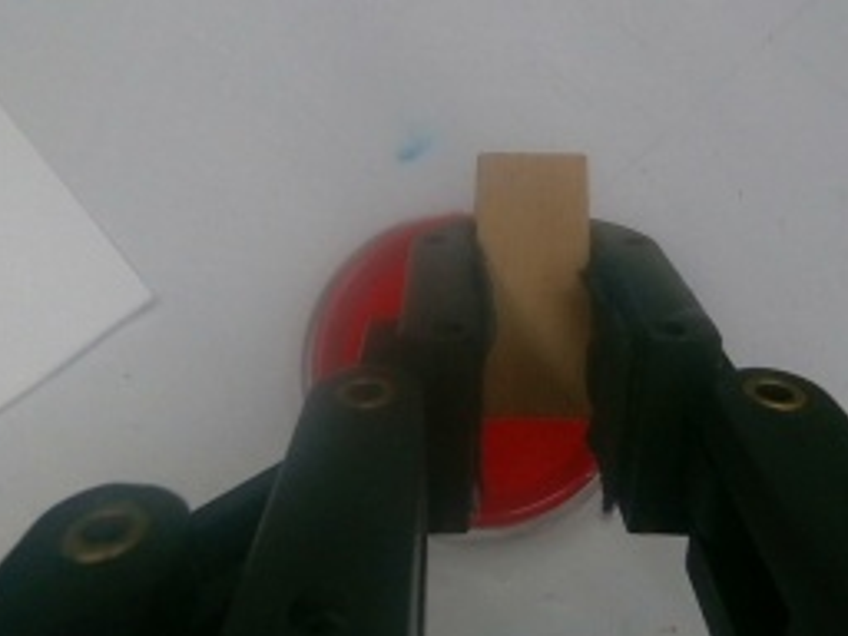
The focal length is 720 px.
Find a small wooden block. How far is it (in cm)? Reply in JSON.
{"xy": [544, 366], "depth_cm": 9.4}
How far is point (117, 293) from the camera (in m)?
0.183
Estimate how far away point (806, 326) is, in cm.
19.5
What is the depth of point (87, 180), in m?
0.196
